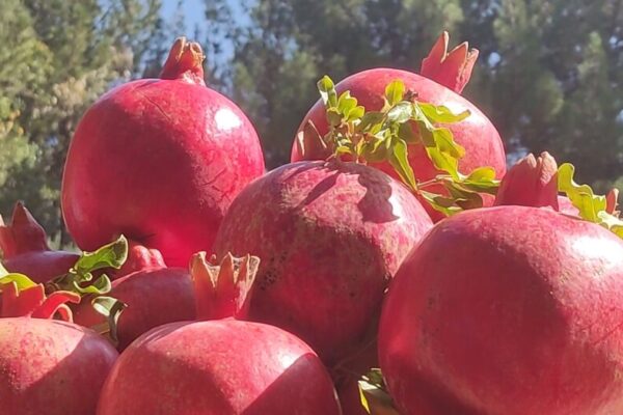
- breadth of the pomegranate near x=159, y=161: 10.0 cm
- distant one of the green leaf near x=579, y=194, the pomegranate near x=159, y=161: The pomegranate
